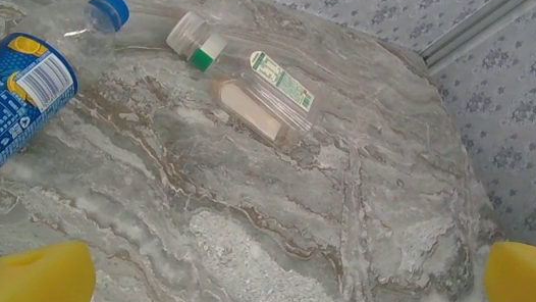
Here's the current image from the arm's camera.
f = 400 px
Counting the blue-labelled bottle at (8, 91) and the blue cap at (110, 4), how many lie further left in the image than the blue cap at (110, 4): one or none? one
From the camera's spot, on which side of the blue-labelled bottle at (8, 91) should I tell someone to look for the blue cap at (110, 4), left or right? right
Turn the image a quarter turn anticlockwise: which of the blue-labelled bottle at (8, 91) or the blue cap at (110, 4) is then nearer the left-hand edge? the blue cap
